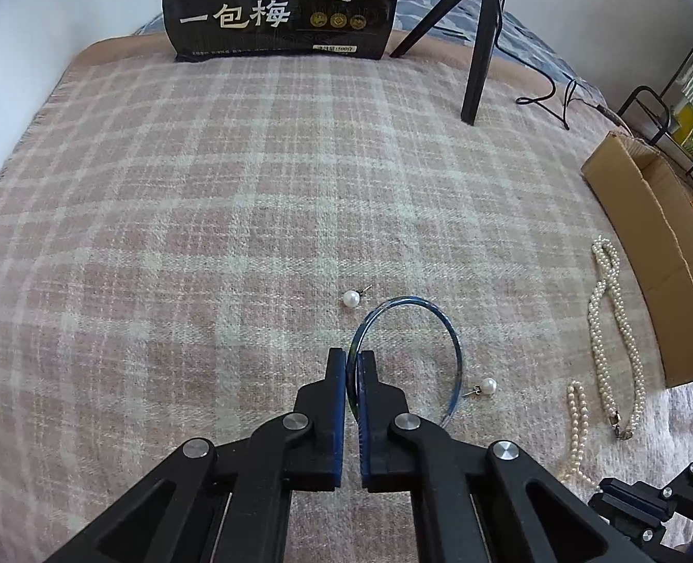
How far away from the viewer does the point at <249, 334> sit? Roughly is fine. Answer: roughly 15 centimeters
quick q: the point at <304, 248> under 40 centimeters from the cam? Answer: yes
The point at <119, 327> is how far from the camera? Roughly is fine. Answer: roughly 13 centimeters
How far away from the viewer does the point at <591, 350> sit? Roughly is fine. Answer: roughly 17 centimeters
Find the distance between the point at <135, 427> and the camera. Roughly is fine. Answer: roughly 12 centimeters
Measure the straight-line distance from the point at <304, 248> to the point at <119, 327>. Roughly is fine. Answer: roughly 11 centimeters
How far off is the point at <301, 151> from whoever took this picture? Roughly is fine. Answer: roughly 20 centimeters
